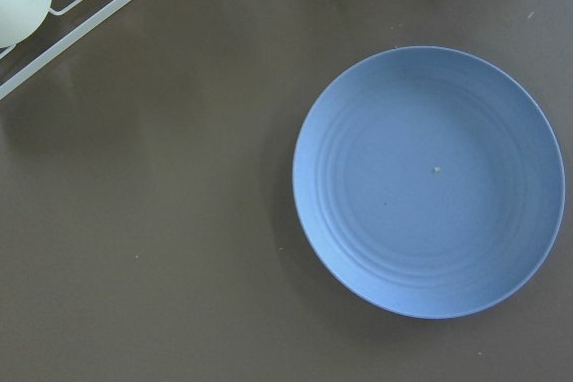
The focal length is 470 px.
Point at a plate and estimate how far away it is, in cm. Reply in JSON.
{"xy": [428, 180], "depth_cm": 40.9}
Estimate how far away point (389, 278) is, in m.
0.388
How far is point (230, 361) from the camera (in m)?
0.383
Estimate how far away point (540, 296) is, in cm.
39.2
